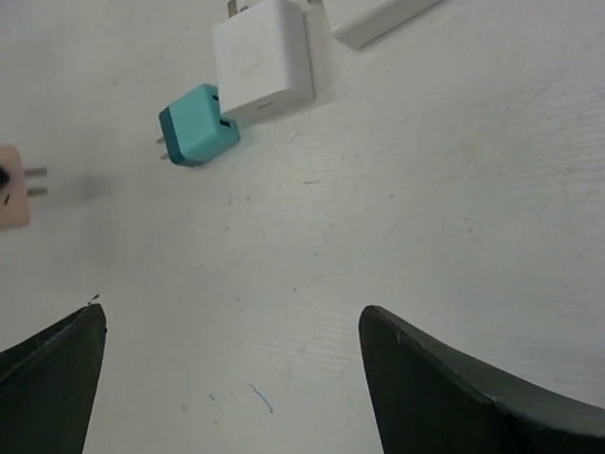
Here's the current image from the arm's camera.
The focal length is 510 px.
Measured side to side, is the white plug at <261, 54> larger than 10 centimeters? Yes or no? No
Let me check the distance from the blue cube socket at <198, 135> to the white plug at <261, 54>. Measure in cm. 6.6
